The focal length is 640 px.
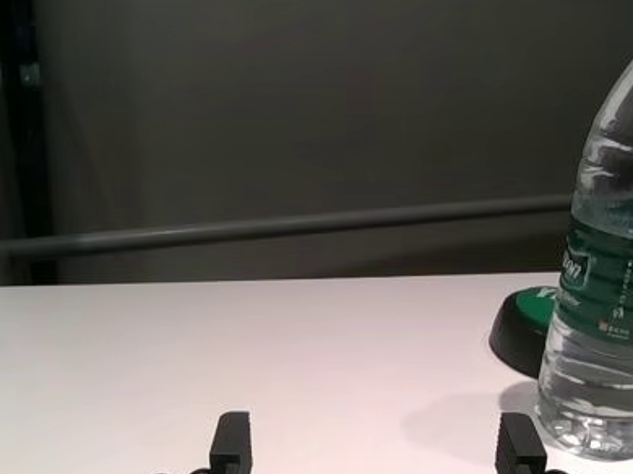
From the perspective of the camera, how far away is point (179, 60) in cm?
83.5

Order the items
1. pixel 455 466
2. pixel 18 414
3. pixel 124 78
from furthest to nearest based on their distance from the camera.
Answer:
pixel 124 78, pixel 18 414, pixel 455 466

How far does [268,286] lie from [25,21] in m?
0.518

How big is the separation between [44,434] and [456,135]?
0.822 meters

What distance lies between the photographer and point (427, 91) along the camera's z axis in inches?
37.94

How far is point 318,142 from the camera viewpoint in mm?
938

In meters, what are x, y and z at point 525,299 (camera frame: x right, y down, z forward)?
(0.132, 0.040, 0.396)

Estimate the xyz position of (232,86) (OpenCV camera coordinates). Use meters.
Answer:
(-0.112, -0.202, 0.868)

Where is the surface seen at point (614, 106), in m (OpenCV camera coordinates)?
(0.129, -0.057, 0.272)

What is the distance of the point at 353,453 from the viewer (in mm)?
305

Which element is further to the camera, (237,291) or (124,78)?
(124,78)

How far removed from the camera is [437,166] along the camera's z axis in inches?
40.07

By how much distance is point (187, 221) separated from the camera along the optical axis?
0.916 metres

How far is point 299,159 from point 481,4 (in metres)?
0.356

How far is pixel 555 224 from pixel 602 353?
91.1cm

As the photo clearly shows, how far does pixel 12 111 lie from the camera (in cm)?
80.9

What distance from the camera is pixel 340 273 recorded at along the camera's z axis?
103.3 cm

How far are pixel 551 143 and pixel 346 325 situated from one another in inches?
30.59

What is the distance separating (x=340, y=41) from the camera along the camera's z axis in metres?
0.893

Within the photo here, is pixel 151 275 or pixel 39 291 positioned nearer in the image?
pixel 39 291

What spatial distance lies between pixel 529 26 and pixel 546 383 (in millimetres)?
805

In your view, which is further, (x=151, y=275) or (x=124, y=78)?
(x=151, y=275)

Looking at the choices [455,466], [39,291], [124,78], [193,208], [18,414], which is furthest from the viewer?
[193,208]
